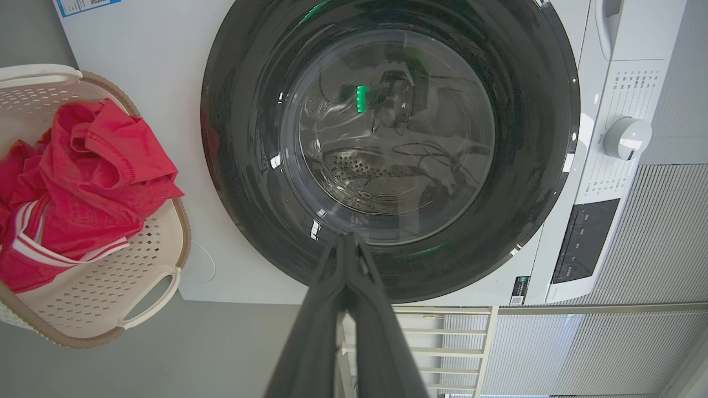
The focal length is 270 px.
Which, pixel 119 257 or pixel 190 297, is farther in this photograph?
pixel 190 297

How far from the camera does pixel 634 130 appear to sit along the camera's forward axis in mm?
308

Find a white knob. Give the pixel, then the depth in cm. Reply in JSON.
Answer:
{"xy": [627, 137], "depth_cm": 31.4}

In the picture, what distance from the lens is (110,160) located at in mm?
252

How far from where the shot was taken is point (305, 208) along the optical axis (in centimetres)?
41.1

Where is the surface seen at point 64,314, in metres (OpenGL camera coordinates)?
(-0.346, -0.147, -0.302)

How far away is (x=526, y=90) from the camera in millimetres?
283

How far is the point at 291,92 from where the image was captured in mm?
343

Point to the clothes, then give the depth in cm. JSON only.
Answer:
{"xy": [88, 182], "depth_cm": 25.7}

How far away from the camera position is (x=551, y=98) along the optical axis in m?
0.264

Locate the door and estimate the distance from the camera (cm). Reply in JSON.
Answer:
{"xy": [249, 67], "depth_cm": 29.9}

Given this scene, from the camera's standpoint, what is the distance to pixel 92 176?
0.859 ft

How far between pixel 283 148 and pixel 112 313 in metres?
0.296

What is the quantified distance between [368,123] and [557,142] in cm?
21.6

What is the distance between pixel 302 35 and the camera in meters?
0.293

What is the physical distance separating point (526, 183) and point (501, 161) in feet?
0.129

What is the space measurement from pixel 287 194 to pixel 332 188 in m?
0.067

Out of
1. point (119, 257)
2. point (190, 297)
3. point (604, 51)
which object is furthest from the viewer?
point (190, 297)

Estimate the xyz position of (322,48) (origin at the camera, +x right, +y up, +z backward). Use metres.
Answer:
(-0.036, 0.169, -0.314)

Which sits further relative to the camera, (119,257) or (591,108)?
(119,257)
